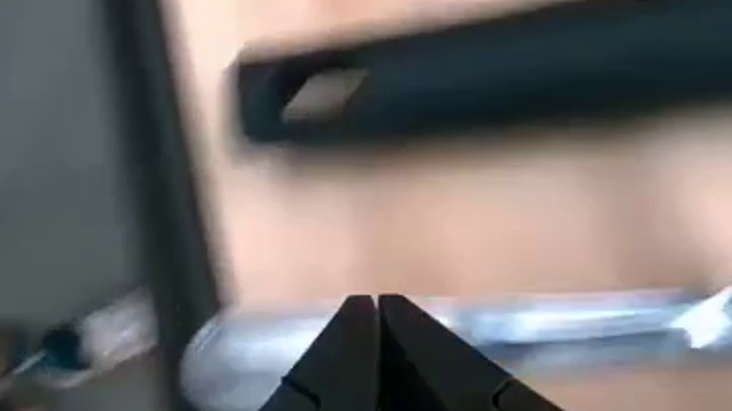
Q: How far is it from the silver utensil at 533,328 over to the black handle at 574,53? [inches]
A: Somewhere around 2.0 in.
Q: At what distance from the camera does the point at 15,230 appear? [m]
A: Somewhere near 1.084 m.
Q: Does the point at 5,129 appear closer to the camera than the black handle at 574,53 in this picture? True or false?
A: False.
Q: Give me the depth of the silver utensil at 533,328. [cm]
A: 12.5 cm.
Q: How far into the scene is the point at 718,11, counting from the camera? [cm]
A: About 12.1 cm.
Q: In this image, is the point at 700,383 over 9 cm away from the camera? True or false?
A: True.
